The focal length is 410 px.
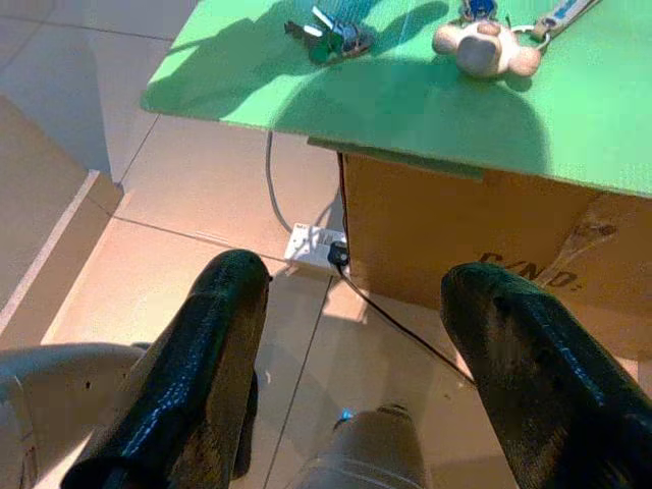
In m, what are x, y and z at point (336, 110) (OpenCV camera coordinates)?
(0.006, -0.072, 0.226)

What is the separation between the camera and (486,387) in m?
0.086

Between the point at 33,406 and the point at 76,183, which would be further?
the point at 76,183

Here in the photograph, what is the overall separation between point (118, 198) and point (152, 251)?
0.160 metres

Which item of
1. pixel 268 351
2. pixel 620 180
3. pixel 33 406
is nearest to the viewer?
pixel 620 180

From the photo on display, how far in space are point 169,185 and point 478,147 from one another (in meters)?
0.837

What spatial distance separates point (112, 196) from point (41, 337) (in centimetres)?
32.1

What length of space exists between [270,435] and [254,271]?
27.06 inches

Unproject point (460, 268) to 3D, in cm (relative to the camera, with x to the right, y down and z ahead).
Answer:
(3.3, 0.7, 9.8)

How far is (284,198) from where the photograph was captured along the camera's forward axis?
87.0 centimetres

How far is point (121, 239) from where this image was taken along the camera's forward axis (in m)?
0.880

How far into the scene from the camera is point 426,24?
253mm

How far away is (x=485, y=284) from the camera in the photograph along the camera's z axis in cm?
8.3

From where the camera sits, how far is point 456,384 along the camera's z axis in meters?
0.685

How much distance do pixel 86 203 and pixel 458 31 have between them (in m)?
0.843

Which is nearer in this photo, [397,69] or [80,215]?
[397,69]

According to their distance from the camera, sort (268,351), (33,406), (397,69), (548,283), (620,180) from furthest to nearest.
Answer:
(268,351), (548,283), (33,406), (397,69), (620,180)

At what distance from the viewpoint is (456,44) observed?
0.218 metres

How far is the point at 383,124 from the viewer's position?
0.719ft

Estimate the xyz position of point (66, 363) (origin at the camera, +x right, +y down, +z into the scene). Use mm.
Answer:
(-200, 95, 312)

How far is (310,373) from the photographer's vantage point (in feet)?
2.370

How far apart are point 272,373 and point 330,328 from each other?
131mm

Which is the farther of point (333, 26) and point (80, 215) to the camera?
point (80, 215)
